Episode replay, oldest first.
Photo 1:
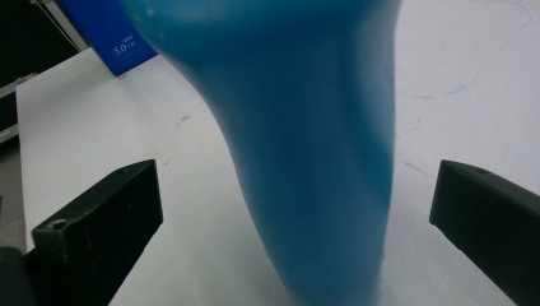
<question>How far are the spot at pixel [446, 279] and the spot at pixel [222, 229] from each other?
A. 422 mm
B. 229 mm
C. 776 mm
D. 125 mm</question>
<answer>D.</answer>
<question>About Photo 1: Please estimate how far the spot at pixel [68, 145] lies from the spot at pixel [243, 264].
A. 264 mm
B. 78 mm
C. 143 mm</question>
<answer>A.</answer>
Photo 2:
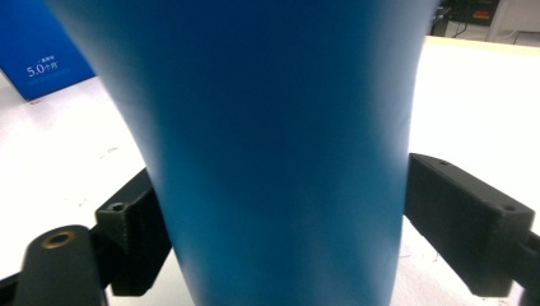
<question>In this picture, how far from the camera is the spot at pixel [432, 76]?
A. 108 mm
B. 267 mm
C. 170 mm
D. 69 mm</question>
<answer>B.</answer>
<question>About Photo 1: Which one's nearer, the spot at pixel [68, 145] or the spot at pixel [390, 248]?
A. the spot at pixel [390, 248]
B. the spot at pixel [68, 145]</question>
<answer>A.</answer>
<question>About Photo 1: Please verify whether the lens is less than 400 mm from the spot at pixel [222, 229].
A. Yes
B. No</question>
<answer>A.</answer>
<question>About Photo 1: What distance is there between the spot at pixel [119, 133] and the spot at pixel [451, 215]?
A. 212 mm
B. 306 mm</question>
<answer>B.</answer>
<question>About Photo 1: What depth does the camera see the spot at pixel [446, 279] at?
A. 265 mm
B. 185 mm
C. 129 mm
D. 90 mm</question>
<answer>C.</answer>
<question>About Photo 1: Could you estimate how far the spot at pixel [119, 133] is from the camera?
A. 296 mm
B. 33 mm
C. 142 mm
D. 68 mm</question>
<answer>A.</answer>
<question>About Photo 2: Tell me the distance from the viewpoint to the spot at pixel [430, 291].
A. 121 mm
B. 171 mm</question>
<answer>A.</answer>
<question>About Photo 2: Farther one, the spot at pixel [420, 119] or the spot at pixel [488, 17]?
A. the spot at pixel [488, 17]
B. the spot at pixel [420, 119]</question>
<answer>A.</answer>
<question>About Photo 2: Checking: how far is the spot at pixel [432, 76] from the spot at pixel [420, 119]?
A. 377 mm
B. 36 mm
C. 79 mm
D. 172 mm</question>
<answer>C.</answer>
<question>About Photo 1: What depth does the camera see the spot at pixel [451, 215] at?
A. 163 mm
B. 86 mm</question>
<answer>B.</answer>
